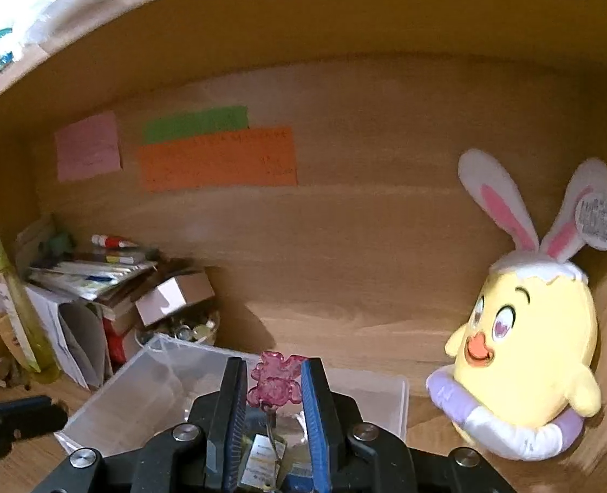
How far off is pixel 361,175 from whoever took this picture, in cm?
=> 33.5
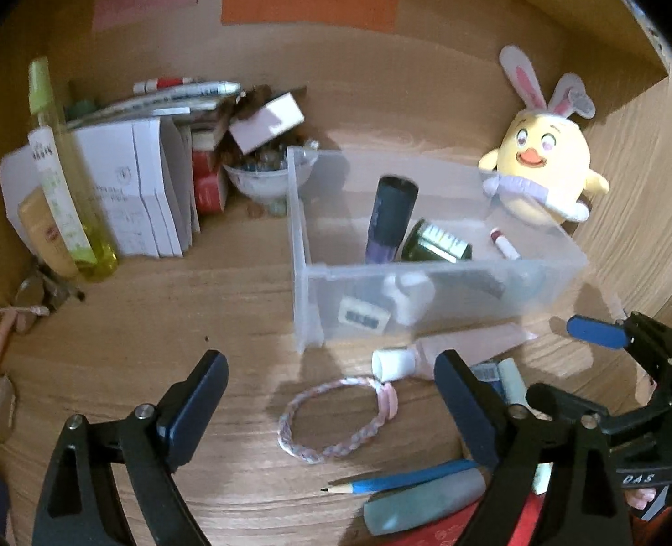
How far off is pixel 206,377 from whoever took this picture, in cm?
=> 8.6
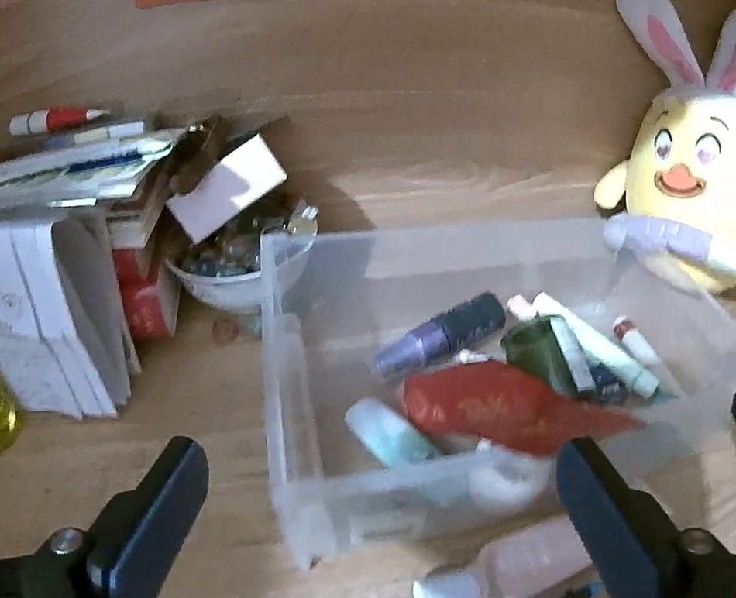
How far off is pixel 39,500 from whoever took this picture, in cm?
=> 20.5
